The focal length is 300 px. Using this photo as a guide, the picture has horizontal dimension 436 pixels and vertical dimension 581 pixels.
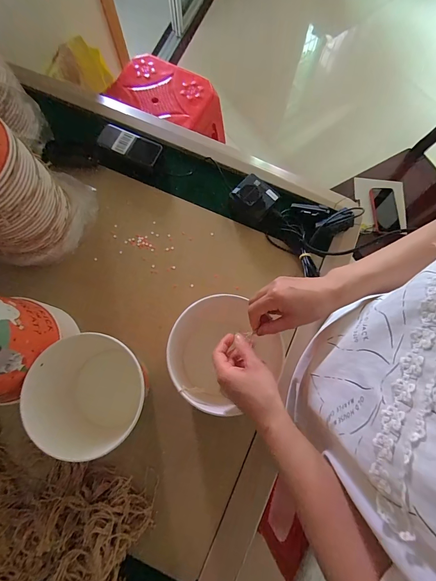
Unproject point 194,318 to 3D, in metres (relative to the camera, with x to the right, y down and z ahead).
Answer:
(-0.040, 0.048, 0.532)

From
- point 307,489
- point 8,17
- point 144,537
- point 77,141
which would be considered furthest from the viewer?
point 8,17

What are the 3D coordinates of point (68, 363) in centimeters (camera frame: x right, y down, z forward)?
(-22.0, 10.7, 44.9)

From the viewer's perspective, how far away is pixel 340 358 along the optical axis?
339 millimetres

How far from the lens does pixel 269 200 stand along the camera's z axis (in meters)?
0.588

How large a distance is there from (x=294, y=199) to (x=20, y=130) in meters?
0.568

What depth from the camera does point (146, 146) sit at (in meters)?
0.616

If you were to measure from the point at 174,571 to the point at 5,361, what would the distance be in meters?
0.401

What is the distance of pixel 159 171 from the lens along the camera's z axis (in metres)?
0.629

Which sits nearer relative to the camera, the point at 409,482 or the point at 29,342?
the point at 409,482

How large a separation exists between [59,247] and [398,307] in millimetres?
560

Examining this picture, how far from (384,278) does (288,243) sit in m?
0.257

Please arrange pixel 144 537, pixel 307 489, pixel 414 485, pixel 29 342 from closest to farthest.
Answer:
pixel 414 485
pixel 307 489
pixel 29 342
pixel 144 537

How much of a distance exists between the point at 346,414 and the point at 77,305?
1.534 ft

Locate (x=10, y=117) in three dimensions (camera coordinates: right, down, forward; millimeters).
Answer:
(-398, -332, 585)

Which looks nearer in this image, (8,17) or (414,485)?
(414,485)

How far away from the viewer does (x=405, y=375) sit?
24.7cm

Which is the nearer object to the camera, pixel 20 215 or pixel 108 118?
pixel 20 215

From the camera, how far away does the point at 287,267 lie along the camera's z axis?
1.956ft

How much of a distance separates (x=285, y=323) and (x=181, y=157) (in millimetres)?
418

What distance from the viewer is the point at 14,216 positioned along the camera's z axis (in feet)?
1.520

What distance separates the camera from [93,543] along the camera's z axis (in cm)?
41.7

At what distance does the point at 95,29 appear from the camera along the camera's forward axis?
3.772ft
